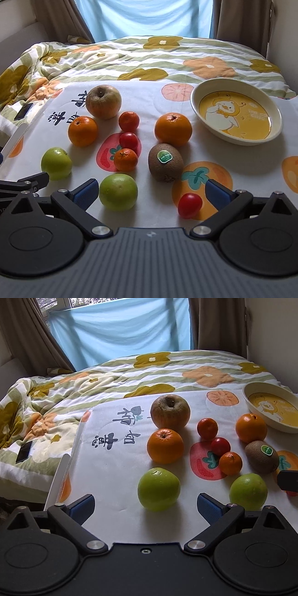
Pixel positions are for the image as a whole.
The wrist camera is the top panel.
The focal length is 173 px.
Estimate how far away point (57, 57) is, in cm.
106.0
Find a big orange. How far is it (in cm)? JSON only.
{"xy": [173, 129], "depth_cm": 26.1}
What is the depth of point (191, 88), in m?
0.40
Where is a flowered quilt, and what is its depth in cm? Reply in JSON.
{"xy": [148, 58], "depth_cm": 94.5}
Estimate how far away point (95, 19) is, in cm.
134.6
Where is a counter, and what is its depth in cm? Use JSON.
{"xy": [264, 159], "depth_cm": 25.4}
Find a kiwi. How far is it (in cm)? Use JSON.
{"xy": [166, 162], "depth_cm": 22.9}
